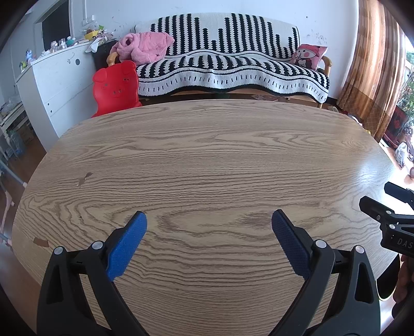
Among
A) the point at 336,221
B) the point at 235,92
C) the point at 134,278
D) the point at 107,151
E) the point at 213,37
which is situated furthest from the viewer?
the point at 213,37

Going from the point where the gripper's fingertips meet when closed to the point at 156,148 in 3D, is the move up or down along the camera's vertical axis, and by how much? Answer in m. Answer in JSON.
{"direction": "up", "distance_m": 0.072}

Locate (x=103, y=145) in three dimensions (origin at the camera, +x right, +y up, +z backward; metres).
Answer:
(-0.246, 0.054, -0.317)

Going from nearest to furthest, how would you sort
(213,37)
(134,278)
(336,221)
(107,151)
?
(134,278)
(336,221)
(107,151)
(213,37)

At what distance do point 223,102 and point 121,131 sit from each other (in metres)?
0.29

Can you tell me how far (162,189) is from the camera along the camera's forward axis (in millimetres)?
232

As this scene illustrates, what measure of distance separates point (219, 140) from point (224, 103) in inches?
7.10

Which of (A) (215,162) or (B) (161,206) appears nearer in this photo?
(B) (161,206)

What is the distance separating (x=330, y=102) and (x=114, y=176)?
8.215 ft

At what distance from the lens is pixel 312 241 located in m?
0.07

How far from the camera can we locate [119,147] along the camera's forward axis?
307 mm

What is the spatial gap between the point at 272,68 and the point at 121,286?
3.795 ft

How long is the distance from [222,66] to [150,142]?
786 mm

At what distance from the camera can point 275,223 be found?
102 mm

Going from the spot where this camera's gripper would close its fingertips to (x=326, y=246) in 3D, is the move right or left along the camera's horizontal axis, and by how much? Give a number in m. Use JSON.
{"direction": "right", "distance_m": 0.063}

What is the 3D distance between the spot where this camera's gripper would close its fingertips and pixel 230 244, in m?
0.08

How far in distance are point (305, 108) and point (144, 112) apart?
50.8 cm

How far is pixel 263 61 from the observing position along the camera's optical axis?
0.85 metres

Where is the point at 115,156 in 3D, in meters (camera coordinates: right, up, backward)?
(-0.190, 0.024, -0.288)

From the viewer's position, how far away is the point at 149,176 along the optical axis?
0.815 ft

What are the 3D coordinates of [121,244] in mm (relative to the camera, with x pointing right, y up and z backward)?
(-47, -42, -70)

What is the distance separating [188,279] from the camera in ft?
0.47

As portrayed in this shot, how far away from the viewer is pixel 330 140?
31.5 centimetres

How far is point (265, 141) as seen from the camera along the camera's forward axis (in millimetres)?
306

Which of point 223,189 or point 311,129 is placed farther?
point 311,129

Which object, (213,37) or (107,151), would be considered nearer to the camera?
(107,151)

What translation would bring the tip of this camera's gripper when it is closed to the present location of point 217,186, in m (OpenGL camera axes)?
(0.015, 0.007, -0.103)
